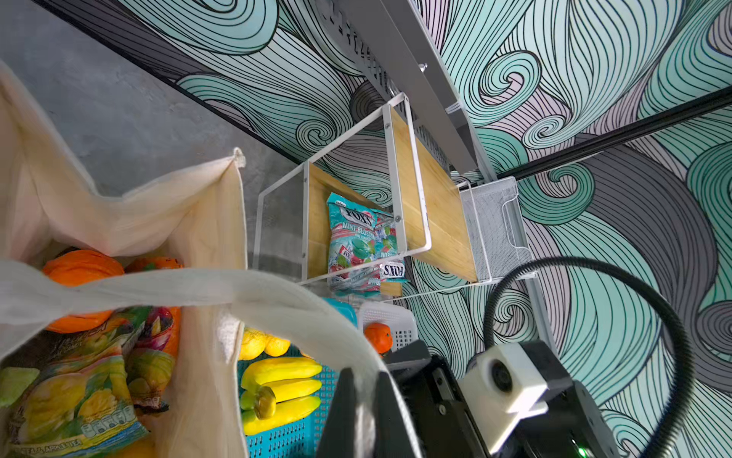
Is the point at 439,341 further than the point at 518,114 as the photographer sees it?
Yes

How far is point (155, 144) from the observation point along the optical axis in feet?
1.365

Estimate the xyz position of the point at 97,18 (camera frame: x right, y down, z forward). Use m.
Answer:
(-0.393, -0.302, 0.383)

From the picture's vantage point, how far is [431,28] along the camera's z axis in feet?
1.425

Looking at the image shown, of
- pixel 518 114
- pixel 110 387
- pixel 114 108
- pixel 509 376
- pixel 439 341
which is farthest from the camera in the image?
pixel 439 341

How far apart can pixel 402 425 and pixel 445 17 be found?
53.4cm

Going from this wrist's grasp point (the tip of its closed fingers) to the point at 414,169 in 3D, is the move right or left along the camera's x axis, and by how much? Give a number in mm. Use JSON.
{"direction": "right", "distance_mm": 65}

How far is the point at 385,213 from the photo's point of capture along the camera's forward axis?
0.593 metres

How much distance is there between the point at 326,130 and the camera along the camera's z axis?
62.5 centimetres

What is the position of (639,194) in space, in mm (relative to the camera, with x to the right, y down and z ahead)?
(703, -94, 642)

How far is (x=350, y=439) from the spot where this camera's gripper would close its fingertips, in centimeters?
3.2

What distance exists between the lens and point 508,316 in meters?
0.746

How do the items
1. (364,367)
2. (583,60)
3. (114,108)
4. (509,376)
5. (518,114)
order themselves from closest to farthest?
(364,367) < (509,376) < (114,108) < (583,60) < (518,114)

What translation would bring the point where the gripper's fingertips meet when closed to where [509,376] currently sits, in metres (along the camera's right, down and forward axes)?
(0.101, 0.038, 0.078)

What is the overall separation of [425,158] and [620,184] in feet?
2.020

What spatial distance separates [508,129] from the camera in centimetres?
65.4

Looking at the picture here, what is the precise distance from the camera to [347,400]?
0.246 feet

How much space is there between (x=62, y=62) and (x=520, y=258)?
37.56 inches

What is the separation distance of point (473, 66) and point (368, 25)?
321mm

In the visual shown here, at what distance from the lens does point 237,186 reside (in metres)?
0.198

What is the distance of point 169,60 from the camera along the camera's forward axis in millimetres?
449

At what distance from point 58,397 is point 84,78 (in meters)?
0.398

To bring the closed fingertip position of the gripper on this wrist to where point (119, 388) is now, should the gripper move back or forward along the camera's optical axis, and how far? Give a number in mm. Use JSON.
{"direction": "forward", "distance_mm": 119}

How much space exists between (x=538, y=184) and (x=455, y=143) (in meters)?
0.485

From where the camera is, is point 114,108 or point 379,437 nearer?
point 379,437

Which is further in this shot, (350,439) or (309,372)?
(309,372)

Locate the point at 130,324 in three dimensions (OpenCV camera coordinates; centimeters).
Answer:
(-19.8, 7.2, 22.0)
